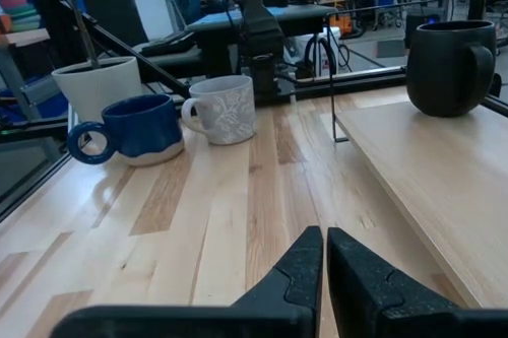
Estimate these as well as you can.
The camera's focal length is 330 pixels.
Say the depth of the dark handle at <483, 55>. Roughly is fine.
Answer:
I'd estimate 15 in.
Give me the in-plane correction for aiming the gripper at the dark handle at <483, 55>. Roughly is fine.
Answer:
Slide 8 in right and 2 in up.
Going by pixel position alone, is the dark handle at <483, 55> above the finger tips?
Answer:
Yes.
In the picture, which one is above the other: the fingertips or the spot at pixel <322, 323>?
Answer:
The fingertips appear above the spot at pixel <322, 323> in the picture.
